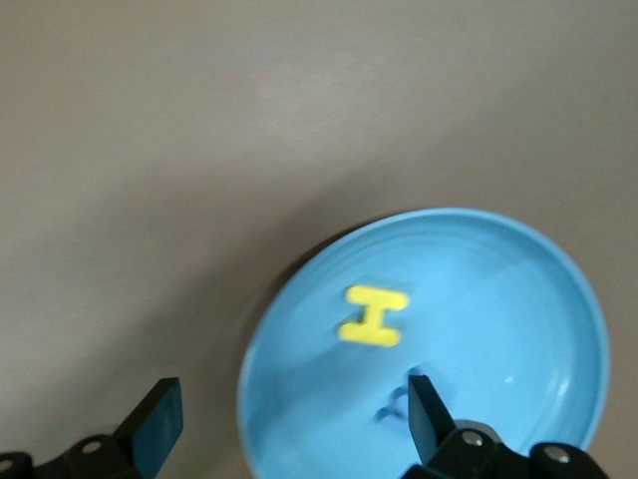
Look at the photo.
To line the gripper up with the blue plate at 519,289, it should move 12.2 centimetres right and 2.6 centimetres up.
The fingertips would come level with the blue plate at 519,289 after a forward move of 5.3 centimetres.
